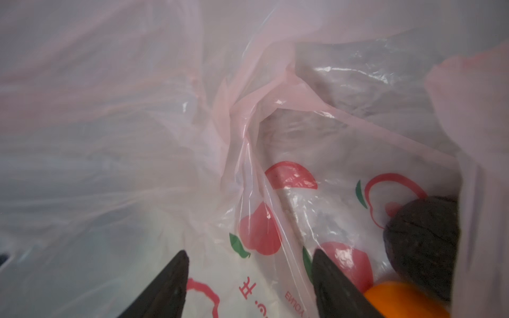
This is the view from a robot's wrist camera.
Sweeping upward from the bottom border of the picture, would the dark avocado at x=424, y=239 be reached before the orange tangerine at x=399, y=300?
no
If objects were handed over in order from the top of the image to the bottom, which of the orange tangerine at x=399, y=300 or the dark avocado at x=424, y=239 would be handed over last?
the orange tangerine
